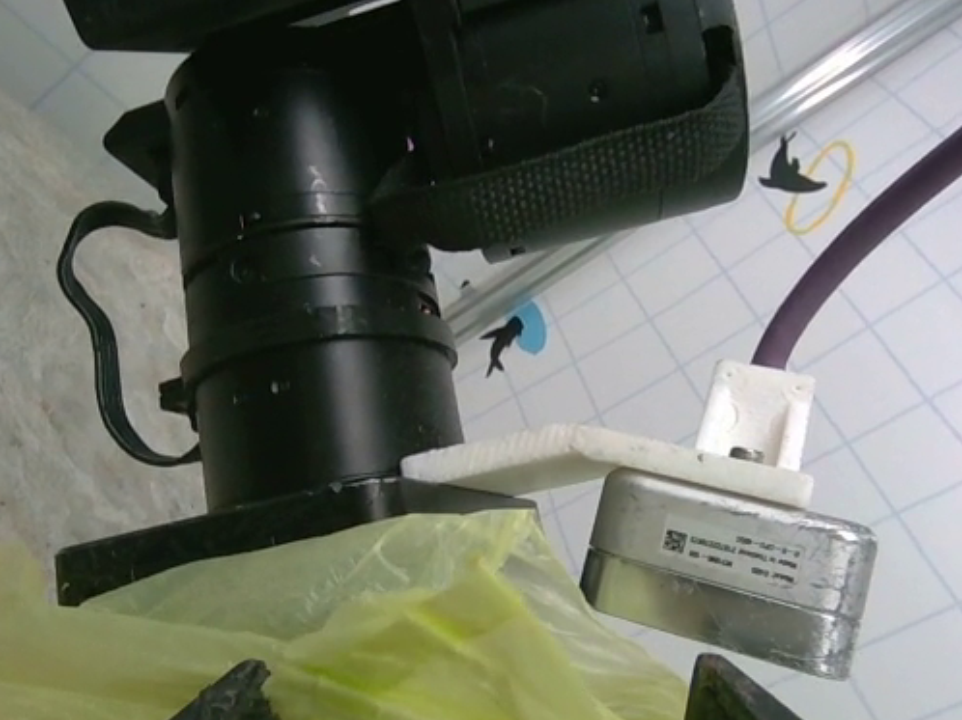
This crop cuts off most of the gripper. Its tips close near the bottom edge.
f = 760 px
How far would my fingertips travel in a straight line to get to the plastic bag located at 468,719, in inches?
0.4 in
